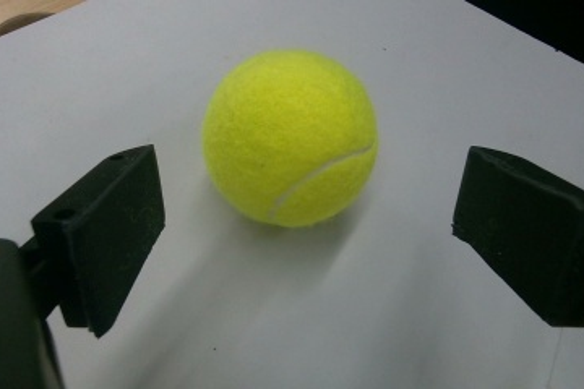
Question: Let's figure out how wide the tennis ball at (291, 133) is. (in millimeters) Return JSON.
Answer: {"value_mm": 60}

Question: The tennis ball at (291, 133) is how far from the camera, in millimeters? Return JSON.
Answer: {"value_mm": 107}

